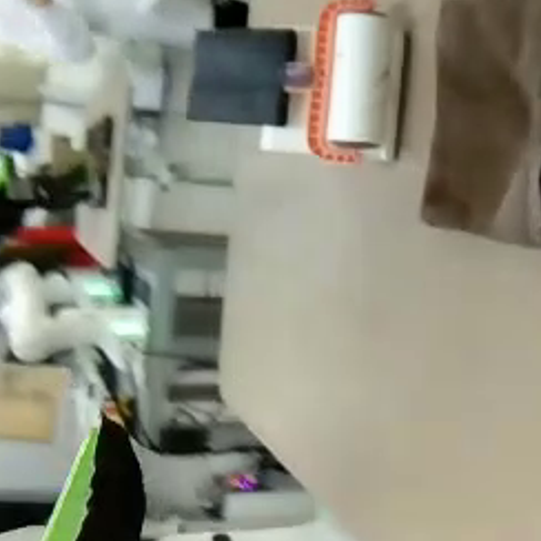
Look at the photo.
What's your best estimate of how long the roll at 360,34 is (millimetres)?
104
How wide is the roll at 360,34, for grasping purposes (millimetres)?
45
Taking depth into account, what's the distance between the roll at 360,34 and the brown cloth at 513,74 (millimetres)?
174
